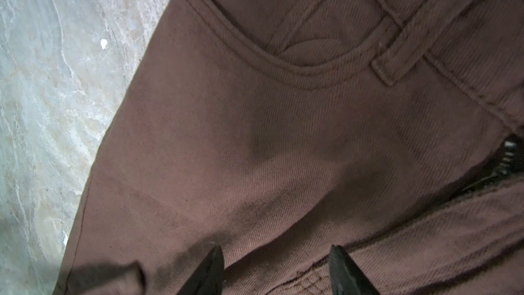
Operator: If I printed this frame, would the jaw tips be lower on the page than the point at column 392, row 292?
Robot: No.
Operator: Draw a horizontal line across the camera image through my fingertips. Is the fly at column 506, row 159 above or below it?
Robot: In the camera image, the fly at column 506, row 159 is above the fingertips.
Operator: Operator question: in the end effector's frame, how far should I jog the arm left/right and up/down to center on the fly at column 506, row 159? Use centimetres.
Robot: Go 10.1 cm right and 4.4 cm up.
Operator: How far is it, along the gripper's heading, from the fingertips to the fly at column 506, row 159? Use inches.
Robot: 0.4 in more.
